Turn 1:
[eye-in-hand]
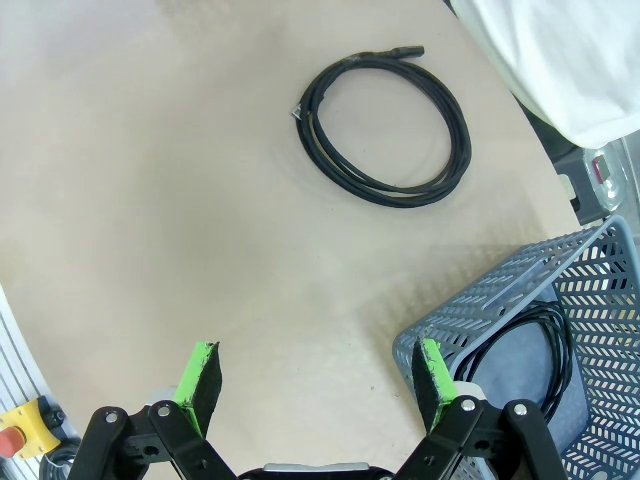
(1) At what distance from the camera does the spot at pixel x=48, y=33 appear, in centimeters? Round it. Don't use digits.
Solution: twenty-eight centimetres
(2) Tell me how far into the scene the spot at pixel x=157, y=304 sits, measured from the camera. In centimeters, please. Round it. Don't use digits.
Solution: twenty-nine centimetres
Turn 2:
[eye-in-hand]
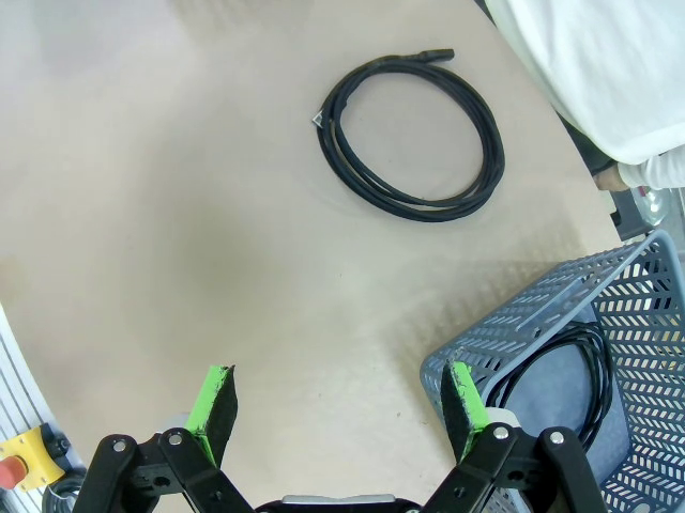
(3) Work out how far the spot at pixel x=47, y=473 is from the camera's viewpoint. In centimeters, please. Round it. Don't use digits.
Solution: thirty-three centimetres
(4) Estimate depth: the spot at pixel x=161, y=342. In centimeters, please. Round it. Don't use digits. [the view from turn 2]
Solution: twenty-nine centimetres
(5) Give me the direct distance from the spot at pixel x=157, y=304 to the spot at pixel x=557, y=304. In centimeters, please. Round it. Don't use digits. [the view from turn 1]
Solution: forty-one centimetres
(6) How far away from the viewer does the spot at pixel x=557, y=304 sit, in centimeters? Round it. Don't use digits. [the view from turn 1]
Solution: thirty-four centimetres
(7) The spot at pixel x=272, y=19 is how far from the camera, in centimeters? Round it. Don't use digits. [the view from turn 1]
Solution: thirty-two centimetres
